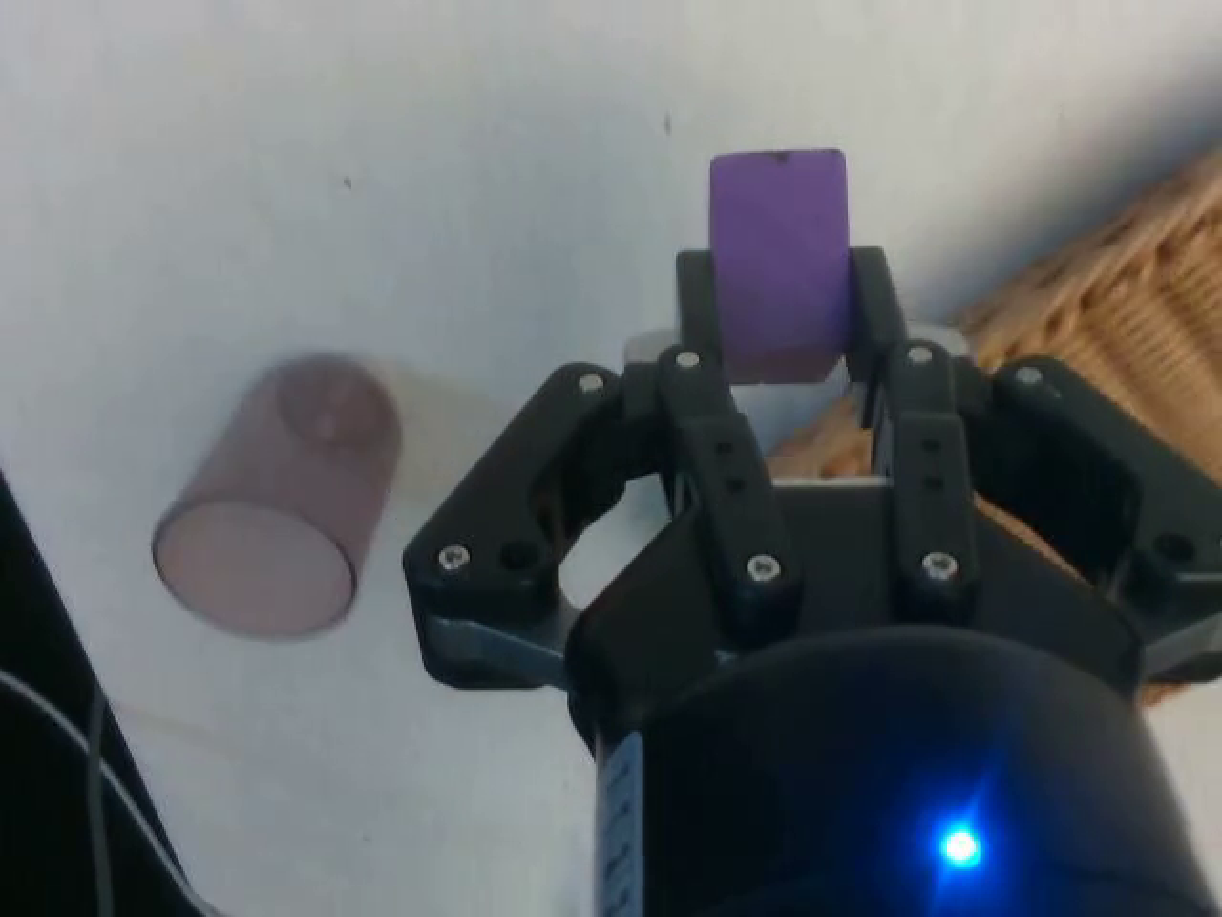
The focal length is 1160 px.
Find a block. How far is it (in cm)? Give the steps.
Location: (779, 262)
Endpoints: (776, 151), (786, 382)
Apparent size = √((786 - 776)² + (382 - 151)²) = 231 px
Actual size ≈ 4.3 cm
Depth = focal length × actual size / apparent size = 1160 × 4.3 / 231 = 21.6 cm
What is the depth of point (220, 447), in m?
0.406
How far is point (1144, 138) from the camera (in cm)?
37.7
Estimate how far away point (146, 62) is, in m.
0.386
